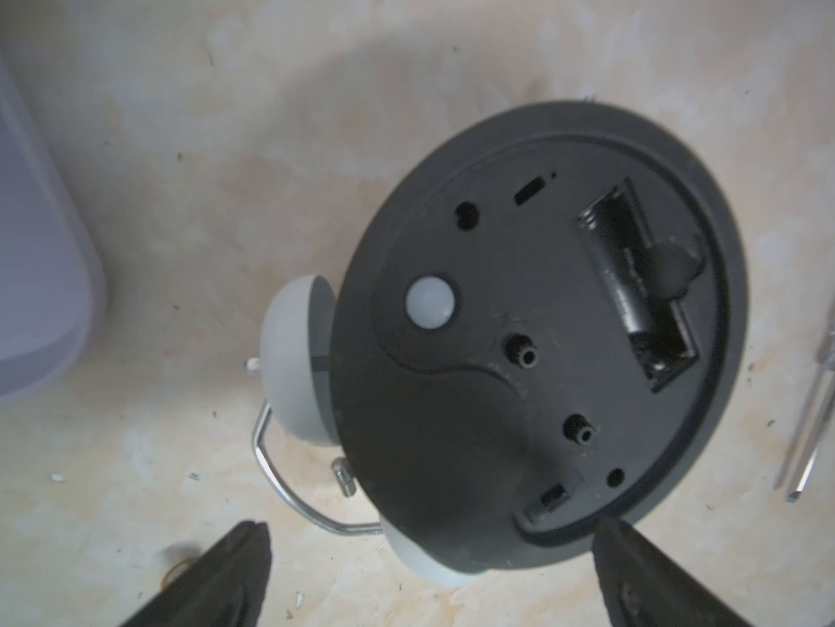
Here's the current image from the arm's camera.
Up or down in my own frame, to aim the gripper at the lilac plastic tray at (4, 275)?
Up

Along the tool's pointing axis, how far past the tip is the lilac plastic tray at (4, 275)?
1.5 in

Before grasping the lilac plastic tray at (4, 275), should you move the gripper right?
No

